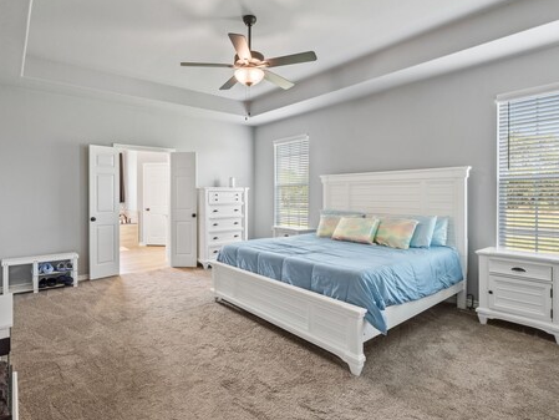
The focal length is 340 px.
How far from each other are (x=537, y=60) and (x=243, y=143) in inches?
179

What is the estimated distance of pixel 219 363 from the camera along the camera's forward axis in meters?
2.57

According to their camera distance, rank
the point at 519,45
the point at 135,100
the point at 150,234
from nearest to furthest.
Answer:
1. the point at 519,45
2. the point at 135,100
3. the point at 150,234

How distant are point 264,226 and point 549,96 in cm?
457

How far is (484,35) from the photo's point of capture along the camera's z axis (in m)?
3.24

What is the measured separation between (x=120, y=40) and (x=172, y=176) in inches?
100.0

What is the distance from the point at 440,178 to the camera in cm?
405

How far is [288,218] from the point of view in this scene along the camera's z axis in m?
6.28

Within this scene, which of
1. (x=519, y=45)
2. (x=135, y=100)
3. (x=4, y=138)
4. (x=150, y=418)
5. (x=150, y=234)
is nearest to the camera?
(x=150, y=418)

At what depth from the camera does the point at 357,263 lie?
9.51 feet

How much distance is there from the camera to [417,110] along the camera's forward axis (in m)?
4.34

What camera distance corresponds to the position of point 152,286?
4.54m

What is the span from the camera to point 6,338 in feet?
5.28

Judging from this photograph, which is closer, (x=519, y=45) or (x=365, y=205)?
(x=519, y=45)

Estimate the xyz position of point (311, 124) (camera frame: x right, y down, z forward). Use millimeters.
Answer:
(513, -1440, 5681)

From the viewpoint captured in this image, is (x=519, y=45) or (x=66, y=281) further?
(x=66, y=281)

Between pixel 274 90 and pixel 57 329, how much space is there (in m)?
4.36

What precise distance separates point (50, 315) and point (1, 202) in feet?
5.96

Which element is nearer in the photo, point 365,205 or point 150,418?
point 150,418

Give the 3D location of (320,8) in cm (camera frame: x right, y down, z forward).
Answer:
(36, -183, 304)

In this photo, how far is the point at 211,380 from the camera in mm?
2341

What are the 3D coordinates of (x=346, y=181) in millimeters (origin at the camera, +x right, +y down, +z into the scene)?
(947, -427, 5031)

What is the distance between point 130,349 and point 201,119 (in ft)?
14.1
